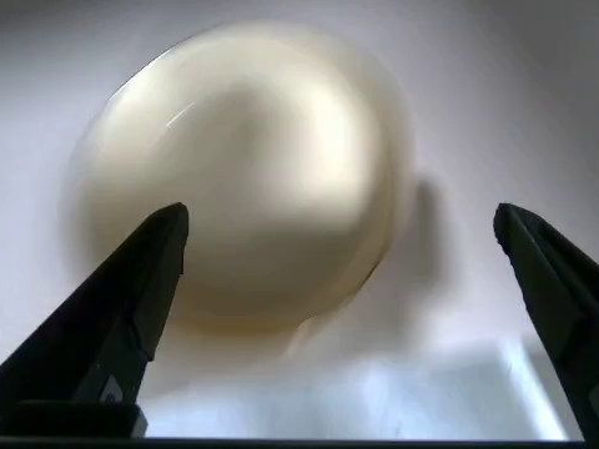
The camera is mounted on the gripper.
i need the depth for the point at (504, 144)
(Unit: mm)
193
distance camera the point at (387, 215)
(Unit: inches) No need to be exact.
8
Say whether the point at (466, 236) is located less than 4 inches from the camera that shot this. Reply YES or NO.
NO
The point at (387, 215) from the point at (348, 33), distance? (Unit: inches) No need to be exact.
4
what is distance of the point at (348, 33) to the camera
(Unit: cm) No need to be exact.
23
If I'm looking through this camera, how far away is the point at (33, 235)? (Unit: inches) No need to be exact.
10
